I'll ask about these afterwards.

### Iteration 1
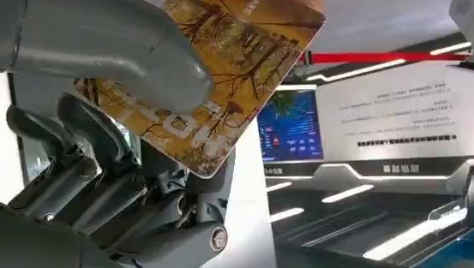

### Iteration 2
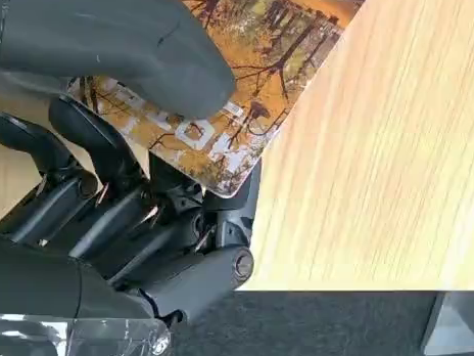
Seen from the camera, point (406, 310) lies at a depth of 1.29 m.
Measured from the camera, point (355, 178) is 0.24 m away.
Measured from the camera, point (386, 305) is 1.25 m away.
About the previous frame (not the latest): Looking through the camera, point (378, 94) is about 7.05 m away.
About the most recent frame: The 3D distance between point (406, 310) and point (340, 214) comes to 1.18 m.
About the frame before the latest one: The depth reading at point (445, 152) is 6.53 m.
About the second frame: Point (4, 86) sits 0.18 m from the camera.
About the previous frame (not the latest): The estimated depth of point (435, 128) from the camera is 6.58 m.
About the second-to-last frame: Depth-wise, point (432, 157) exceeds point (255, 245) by 2.82 m.
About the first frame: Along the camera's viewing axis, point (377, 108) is 7.07 m out.
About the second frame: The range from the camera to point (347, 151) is 0.24 m.
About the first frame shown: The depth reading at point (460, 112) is 6.37 m.
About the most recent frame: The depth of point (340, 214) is 0.25 m.
